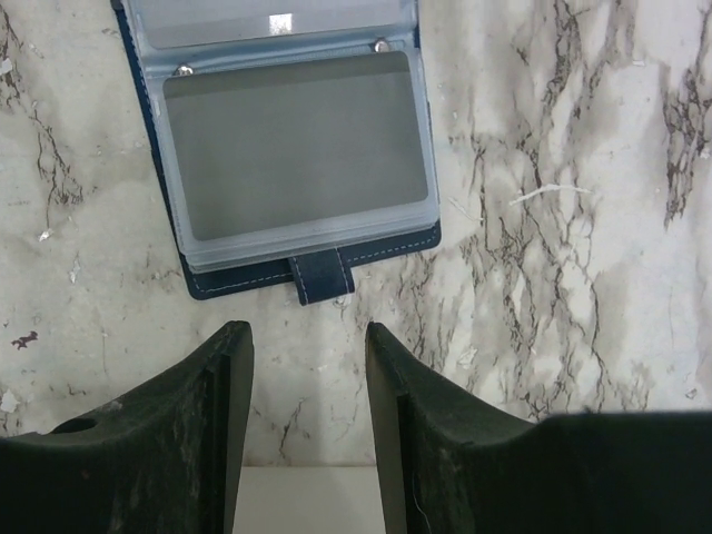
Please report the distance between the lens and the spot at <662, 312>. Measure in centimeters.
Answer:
25.5 cm
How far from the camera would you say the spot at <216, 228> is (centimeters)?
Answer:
16.2 cm
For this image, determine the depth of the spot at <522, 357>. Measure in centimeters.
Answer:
23.6 cm
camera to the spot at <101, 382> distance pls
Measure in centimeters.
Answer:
18.1 cm
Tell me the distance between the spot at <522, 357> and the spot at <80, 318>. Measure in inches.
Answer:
7.6 in
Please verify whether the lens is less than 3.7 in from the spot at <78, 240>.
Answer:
nope
